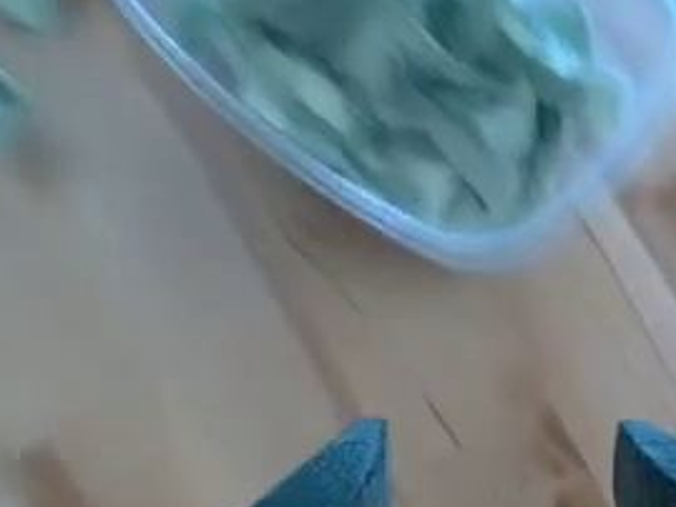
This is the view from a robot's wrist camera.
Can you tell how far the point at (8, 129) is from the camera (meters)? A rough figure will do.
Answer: 0.25 meters
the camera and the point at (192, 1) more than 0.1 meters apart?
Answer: yes
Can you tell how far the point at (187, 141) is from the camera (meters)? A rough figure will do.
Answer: 0.24 meters
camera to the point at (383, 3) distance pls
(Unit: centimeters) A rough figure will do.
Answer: 21 centimeters
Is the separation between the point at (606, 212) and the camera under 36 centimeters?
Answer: yes
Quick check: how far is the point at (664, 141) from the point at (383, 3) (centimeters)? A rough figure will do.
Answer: 9 centimeters
